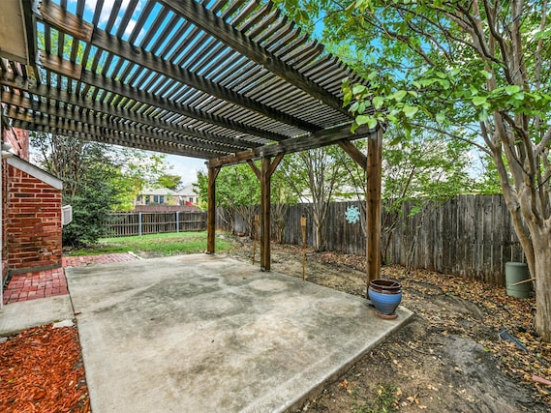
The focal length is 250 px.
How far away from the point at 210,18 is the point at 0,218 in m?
3.09

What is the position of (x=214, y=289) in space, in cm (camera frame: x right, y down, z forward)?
(-96, 131, 392)

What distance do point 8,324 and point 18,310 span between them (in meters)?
0.39

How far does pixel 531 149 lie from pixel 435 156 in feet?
9.44

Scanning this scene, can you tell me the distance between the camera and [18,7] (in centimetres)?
214

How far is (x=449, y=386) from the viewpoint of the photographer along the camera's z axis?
2.01m

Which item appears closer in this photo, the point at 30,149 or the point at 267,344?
the point at 267,344

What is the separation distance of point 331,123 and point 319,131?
285mm

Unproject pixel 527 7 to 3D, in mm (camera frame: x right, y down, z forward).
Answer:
(2741, -2172, 2704)

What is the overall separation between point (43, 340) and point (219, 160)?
493 centimetres

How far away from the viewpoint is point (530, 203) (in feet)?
8.80

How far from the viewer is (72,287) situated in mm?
3779

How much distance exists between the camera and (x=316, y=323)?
9.26 ft

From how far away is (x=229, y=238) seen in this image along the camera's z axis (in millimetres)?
10841

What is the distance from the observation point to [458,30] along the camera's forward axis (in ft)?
11.7

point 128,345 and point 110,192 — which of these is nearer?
point 128,345

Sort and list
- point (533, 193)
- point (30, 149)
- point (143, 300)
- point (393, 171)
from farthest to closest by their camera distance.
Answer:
point (30, 149)
point (393, 171)
point (143, 300)
point (533, 193)

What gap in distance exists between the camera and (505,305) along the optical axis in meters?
3.59

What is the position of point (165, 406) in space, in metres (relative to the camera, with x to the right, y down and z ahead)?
(-0.71, 1.28, 1.60)

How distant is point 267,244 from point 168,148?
9.96 ft

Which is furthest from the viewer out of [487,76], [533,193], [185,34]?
[533,193]

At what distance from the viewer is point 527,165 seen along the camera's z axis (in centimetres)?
263

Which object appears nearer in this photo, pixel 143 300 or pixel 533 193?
pixel 533 193
